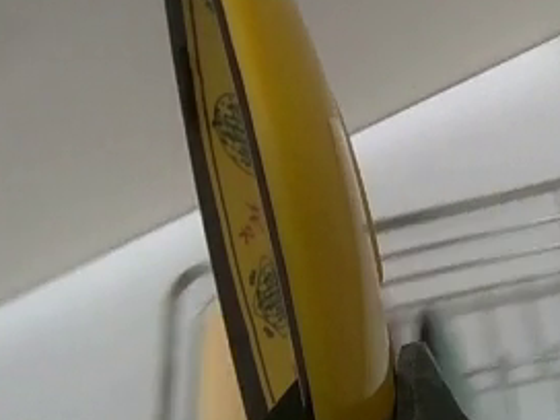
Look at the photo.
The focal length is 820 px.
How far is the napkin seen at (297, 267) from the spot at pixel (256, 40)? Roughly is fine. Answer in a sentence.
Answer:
The camera can't see the napkin from here.
what is distance between the spot at pixel (340, 260) and the spot at pixel (103, 54)
Roughly is fine. Tell me briefly.
Answer:
Approximately 0.53m.
How far into the scene is the spot at pixel (478, 322), counting from the camera? Roughly is fine. Tell me briefly.
Answer:
0.57m, roughly.
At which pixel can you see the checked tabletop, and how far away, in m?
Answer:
I can't spot any checked tabletop.
Of the spot at pixel (97, 56) and the dark-yellow patterned plate seen at (268, 167), which sits deeper in the scene? Tell me briefly.
Answer:
The spot at pixel (97, 56), I'd say.
